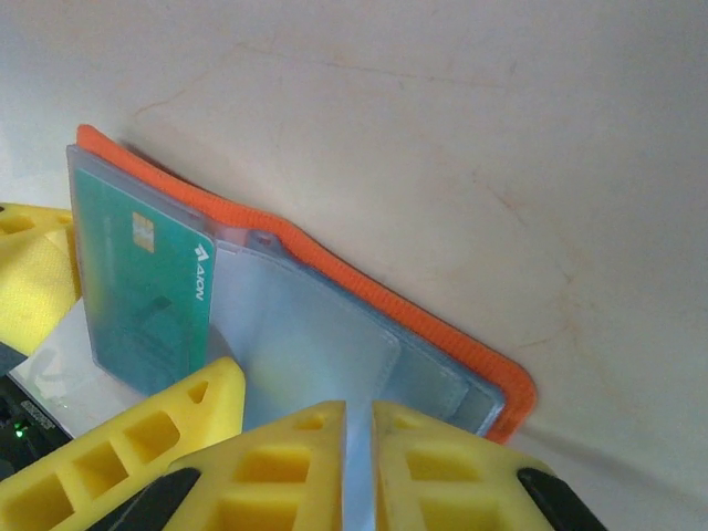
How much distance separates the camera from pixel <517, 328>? Around 8.5 cm.
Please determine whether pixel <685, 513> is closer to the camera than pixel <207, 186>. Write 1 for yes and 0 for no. 1
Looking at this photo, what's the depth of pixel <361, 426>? Looks like 10.9 cm.
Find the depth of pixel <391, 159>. It's 8.9 cm away.
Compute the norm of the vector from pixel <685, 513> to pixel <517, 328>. My estimate is 4.4 cm.
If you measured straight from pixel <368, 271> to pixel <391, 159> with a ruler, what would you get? I get 2.7 cm.
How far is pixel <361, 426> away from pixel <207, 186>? Roughly 7.9 cm.
